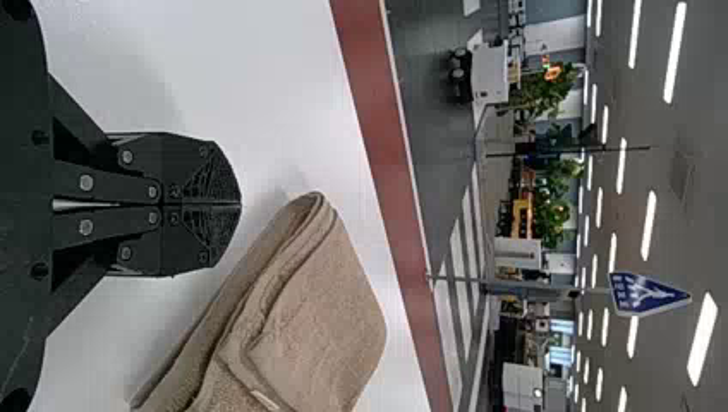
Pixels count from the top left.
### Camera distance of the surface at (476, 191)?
roughly 640.5 cm

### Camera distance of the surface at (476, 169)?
roughly 649.1 cm

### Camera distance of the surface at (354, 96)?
roughly 229.7 cm

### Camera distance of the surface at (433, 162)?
roughly 402.0 cm

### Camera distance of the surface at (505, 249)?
roughly 744.4 cm

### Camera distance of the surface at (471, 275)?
roughly 582.1 cm

